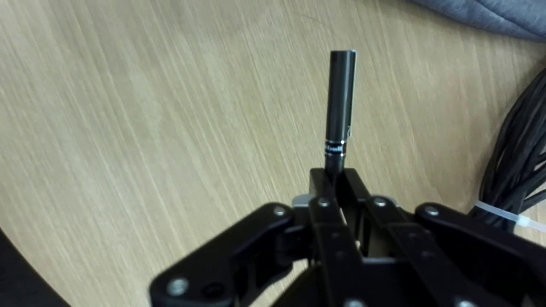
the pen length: 6.3 cm
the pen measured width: 1.2 cm
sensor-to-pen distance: 14.3 cm
